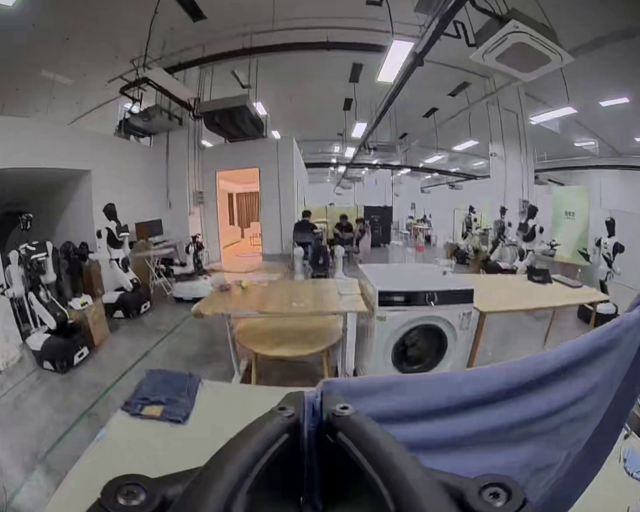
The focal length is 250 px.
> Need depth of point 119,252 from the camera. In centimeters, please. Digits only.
268
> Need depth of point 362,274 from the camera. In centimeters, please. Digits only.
158
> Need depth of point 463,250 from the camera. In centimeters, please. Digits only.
584
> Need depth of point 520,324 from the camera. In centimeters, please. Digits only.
255
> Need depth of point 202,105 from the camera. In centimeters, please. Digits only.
411
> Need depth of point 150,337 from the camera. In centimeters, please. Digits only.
224
